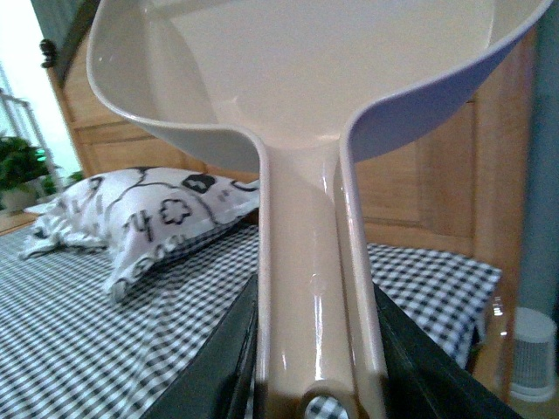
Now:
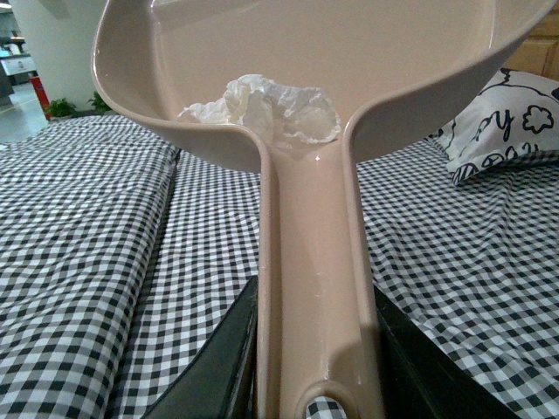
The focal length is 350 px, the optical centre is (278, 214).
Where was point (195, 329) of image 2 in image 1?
hidden
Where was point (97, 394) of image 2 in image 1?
out of view
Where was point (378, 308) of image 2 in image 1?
on the gripper
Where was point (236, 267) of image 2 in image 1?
hidden
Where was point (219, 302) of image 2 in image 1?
hidden
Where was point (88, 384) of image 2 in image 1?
out of view
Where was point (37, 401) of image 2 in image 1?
out of view
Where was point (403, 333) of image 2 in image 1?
on the gripper
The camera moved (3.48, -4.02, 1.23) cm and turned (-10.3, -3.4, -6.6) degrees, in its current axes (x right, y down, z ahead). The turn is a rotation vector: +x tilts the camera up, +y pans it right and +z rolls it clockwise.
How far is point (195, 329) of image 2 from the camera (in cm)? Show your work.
In image 1: hidden, so can't triangulate
Depth ≈ 45.6 cm
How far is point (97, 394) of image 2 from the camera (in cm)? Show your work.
In image 1: out of view, so can't triangulate
Depth ≈ 33.0 cm
